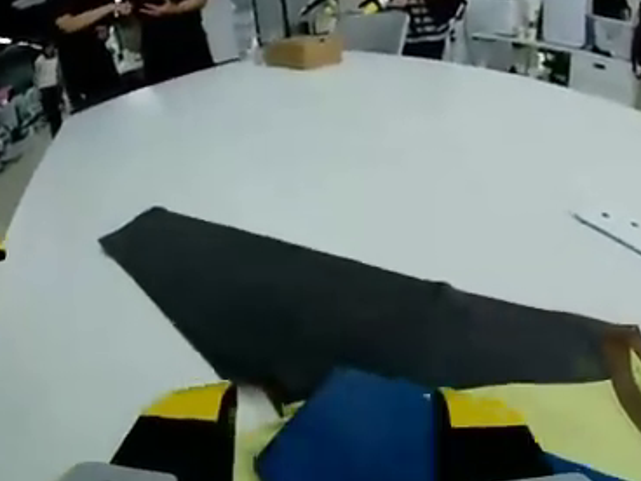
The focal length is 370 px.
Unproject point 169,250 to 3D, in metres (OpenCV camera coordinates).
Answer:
(-0.144, 0.011, 0.332)

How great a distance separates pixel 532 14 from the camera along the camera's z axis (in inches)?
72.95

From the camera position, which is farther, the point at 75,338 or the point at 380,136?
the point at 380,136

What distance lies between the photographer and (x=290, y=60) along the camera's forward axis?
1.107 metres

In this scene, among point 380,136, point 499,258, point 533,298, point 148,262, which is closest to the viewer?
point 533,298

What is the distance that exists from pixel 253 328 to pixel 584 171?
417 millimetres

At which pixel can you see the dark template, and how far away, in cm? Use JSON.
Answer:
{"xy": [330, 297], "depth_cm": 26.0}

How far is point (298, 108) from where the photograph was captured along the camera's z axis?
2.210 feet

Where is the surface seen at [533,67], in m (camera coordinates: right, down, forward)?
(1.599, -1.271, 2.197)

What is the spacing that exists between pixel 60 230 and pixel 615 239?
62.5 centimetres

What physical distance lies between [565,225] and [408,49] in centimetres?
122.1

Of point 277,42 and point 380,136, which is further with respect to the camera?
point 277,42

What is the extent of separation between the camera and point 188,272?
30.1 cm

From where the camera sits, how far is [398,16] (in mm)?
1161

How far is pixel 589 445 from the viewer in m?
0.134

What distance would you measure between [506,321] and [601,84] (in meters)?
2.126

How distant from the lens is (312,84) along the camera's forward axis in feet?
2.781

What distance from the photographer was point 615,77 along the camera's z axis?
4.558 ft
